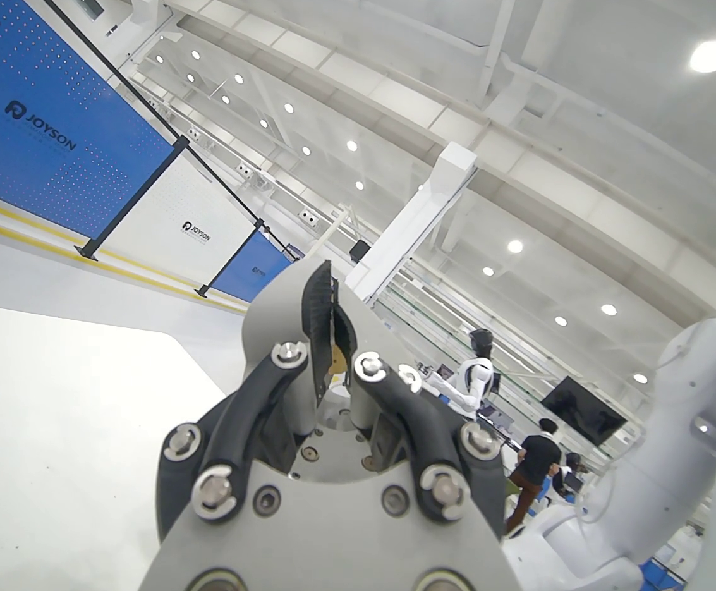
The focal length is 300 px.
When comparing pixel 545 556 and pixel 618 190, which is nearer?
pixel 545 556

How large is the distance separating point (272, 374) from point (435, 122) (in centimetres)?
628.3

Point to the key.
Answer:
[336, 361]

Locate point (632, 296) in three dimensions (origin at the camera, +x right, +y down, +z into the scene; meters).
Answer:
(4.964, 0.025, 5.458)

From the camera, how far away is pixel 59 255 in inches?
70.90

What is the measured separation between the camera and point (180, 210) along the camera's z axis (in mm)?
2651

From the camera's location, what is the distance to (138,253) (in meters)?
2.520

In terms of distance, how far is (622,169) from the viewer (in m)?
4.819

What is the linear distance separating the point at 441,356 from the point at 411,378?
746.5 cm

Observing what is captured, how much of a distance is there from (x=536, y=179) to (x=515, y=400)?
15.470ft

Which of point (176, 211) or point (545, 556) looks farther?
point (176, 211)

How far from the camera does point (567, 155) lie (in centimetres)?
511.7

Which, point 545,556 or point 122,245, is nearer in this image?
point 545,556

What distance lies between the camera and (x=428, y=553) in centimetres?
6.2

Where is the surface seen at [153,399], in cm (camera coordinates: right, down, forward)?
(-33.8, 17.3, 47.4)

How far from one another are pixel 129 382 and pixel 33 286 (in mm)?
1678

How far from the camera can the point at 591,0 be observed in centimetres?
329.4

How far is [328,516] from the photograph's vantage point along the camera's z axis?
0.218ft
